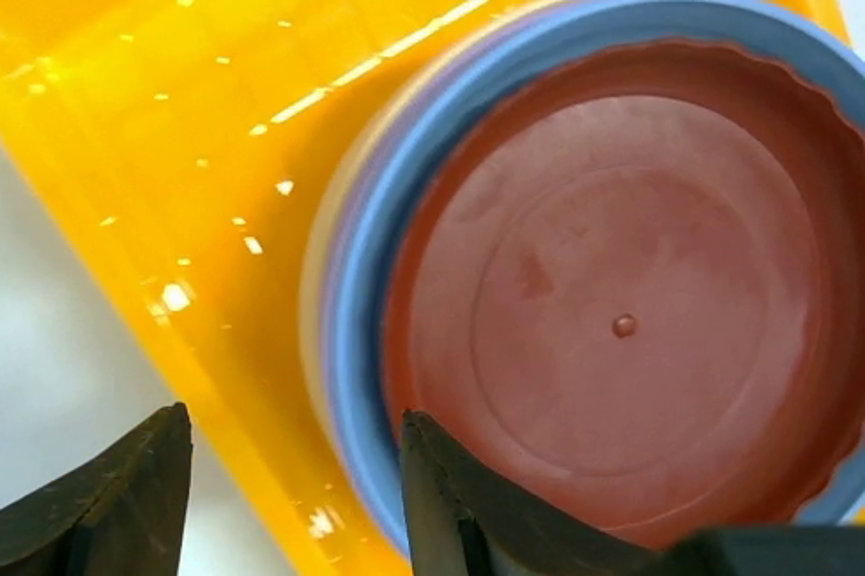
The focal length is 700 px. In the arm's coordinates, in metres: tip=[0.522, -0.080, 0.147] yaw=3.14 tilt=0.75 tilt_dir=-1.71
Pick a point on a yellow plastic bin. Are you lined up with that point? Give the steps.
Yellow plastic bin: at (176, 75)
Going straight down, the gripper lands at: (272, 347)
Offset right in the picture ≈ -0.033 m
Offset up in the picture ≈ 0.101 m
Picture right, in the arm's axes = (cos(yaw), sin(yaw)) = (cos(3.14), sin(3.14)) = (-1.000, 0.002)
Picture up, in the arm's axes = (-sin(yaw), cos(yaw)) = (-0.002, -1.000)
Move = offset right * picture right + offset up * picture up = -0.033 * (-1.000, 0.002) + 0.101 * (-0.002, -1.000) = (0.033, -0.101) m
Goal = tip + move = (0.522, -0.080) + (0.033, -0.101) = (0.555, -0.181) m
Length of the move = sqrt(0.033^2 + (-0.101)^2) = 0.106 m
Lined up (within 0.02 m)? 0.106 >= 0.02, so no
